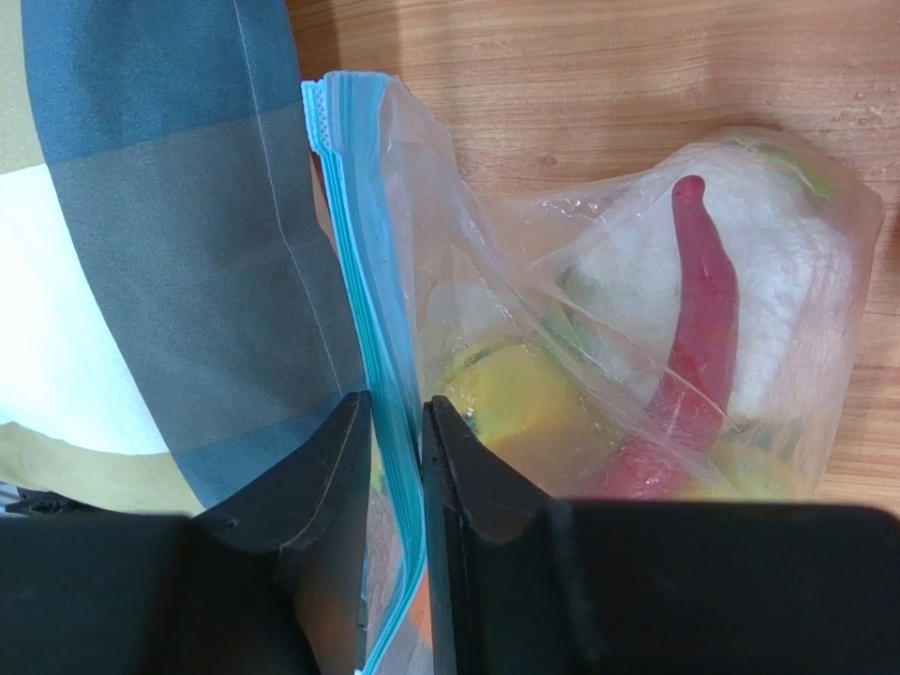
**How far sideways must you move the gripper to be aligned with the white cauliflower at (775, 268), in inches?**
6.4 in right, approximately.

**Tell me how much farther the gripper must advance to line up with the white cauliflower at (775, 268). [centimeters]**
About 10.4 cm.

